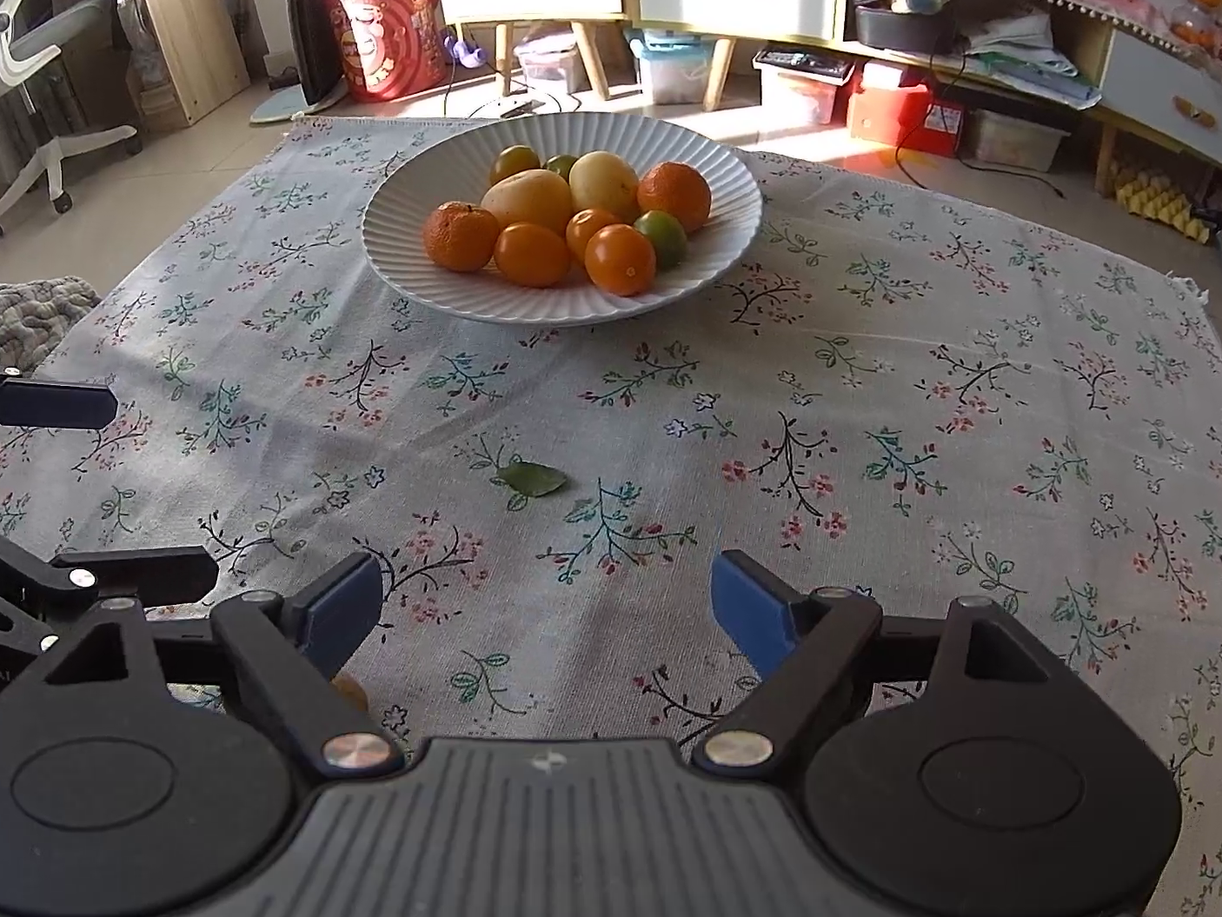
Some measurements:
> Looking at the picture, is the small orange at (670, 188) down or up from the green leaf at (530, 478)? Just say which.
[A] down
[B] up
B
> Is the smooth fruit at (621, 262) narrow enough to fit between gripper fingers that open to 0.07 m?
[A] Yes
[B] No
A
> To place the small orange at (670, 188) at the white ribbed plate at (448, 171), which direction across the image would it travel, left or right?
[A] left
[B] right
A
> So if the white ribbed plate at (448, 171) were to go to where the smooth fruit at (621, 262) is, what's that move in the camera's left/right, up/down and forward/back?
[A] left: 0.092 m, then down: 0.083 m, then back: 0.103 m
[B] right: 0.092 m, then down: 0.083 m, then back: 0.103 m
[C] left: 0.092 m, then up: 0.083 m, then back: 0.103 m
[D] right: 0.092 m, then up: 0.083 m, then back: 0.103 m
B
